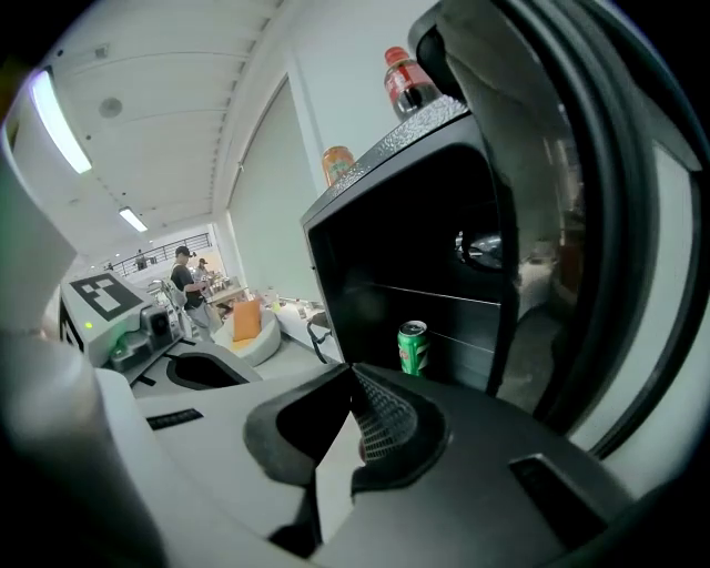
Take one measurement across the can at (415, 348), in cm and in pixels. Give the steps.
Actual span ≈ 5.4 cm
Edge pixels: (398, 348), (426, 348)
Apparent span = 426 - 398 = 28 px
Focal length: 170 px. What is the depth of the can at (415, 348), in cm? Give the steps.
Distance from the camera = focal length × actual span / apparent span = 170 × 5.4 / 28 = 32.8 cm
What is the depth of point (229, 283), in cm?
363.8
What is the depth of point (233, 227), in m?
2.866
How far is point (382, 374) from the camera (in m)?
0.088
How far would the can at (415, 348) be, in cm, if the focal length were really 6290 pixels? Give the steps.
Distance from the camera = focal length × actual span / apparent span = 6290 × 5.4 / 28 = 1213.1 cm
